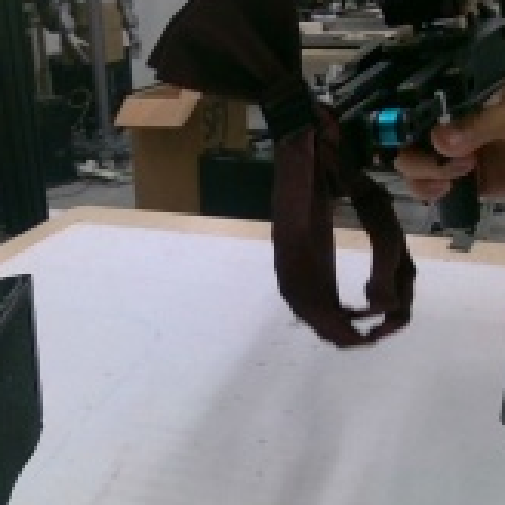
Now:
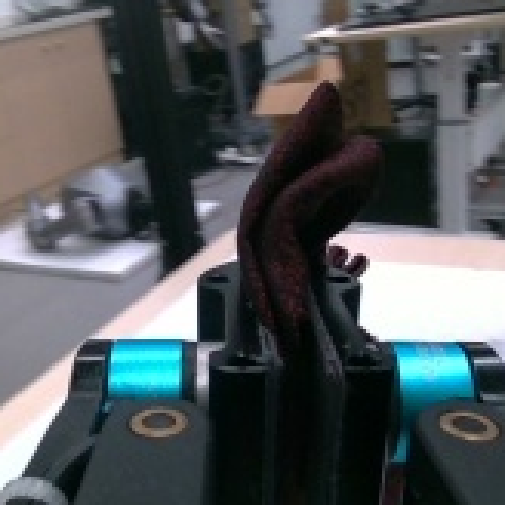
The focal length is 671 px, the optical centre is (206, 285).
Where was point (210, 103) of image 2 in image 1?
[74, 115]
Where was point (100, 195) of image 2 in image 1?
out of view
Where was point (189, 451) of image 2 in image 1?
on the gripper
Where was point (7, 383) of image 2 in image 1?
out of view
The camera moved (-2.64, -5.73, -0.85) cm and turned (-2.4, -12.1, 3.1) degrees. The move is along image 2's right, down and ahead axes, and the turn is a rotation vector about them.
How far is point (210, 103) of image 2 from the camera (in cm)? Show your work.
In image 1: (74, 115)
Lens distortion: small
Corrected for the turn = (74, 115) rotated by (2.4, 12.1, -3.1) degrees = (207, 92)
Disparity in y = 92 - 103 = -11 px
Pixels from centre = 92 - 285 = -193 px
Depth = (focal length · move down - pixels from centre · move ahead) / disparity = (671 · (-5.73) - (-193) · (-0.85)) / (-11) = (-3844.83 - 164.05) / (-11) = -4008.88 / (-11) = 364.4 cm
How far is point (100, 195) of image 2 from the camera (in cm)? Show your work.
In image 1: out of view, so can't triangulate
Depth ≈ 252.2 cm
